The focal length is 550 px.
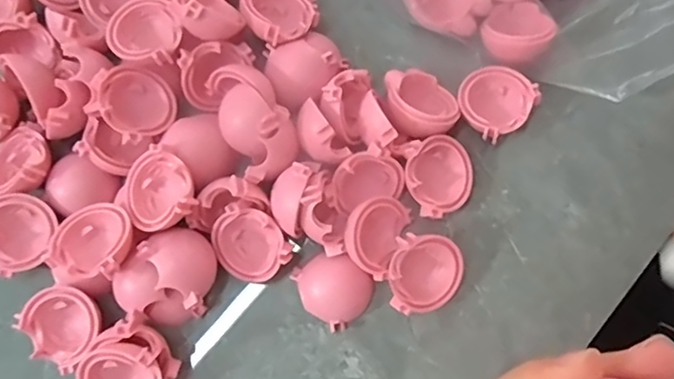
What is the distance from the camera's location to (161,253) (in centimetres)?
20.2

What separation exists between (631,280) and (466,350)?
0.071 metres

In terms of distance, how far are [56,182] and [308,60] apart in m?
0.113

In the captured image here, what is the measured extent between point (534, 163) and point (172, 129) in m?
0.149

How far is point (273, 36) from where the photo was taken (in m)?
0.219

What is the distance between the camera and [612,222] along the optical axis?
226 mm

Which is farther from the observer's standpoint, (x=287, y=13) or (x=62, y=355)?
(x=287, y=13)

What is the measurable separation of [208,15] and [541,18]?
5.37 inches

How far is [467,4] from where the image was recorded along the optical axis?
0.760ft

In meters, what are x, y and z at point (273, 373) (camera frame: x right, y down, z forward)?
(-0.025, 0.072, 0.217)

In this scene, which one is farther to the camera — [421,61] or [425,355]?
[421,61]

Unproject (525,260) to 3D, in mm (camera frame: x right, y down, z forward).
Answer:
(76, 28, 223)

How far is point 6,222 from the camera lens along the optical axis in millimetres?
221

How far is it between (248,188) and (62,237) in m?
0.071

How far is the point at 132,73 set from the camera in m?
0.221

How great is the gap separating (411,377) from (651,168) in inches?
5.20

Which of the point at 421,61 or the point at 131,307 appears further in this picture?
the point at 421,61

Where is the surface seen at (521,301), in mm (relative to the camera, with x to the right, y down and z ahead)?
(73, 44, 219)

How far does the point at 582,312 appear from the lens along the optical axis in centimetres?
21.6

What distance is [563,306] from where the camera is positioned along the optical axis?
0.714 feet

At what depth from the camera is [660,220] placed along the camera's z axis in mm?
225
